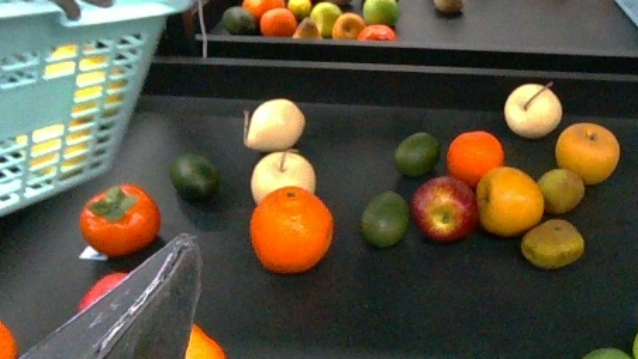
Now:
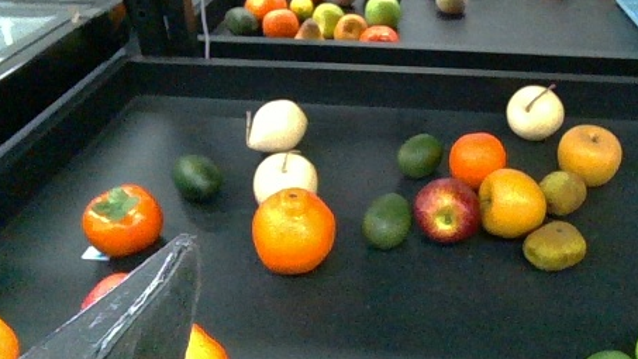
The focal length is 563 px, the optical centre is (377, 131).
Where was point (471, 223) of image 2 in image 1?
[468, 221]
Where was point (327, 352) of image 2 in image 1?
[325, 351]
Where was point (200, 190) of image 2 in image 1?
[198, 189]
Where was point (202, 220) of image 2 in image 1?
[200, 219]
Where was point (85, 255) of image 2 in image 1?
[82, 255]
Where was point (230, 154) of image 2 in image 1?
[227, 153]
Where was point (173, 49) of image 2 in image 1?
[171, 49]
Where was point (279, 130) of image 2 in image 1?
[277, 129]
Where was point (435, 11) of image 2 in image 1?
[434, 10]
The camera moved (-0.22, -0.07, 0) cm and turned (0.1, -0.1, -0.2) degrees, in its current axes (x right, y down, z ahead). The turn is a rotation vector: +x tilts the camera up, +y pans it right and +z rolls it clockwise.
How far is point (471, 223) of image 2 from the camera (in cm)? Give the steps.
Match in image 1: (468, 221)
Lens distortion: small
Corrected for the turn = (468, 221) rotated by (-0.1, 0.1, 0.2) degrees = (469, 222)
Shift in x = 469 - 471 = -2 px, too small to triangulate
Estimated depth ≈ 67.1 cm
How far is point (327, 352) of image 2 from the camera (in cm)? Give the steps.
Match in image 1: (325, 351)
Lens distortion: small
Corrected for the turn = (325, 351) rotated by (-0.1, 0.1, 0.2) degrees = (325, 352)
Shift in x = 325 - 327 = -2 px, too small to triangulate
Estimated depth ≈ 56.3 cm
